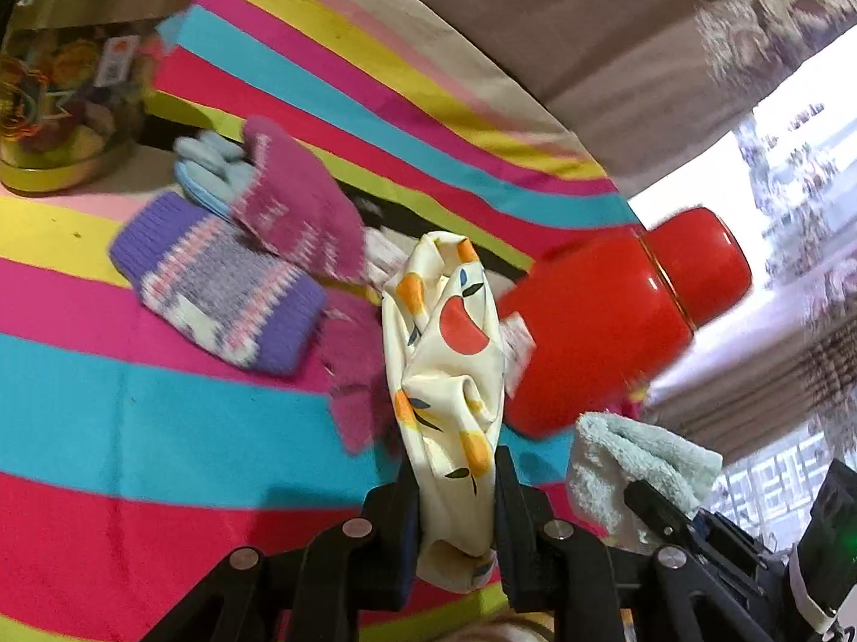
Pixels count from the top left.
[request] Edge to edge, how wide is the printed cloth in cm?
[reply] about 3.3 centimetres
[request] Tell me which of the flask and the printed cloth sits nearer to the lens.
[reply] the printed cloth
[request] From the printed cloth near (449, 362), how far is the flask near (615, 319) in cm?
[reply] about 16.7 centimetres
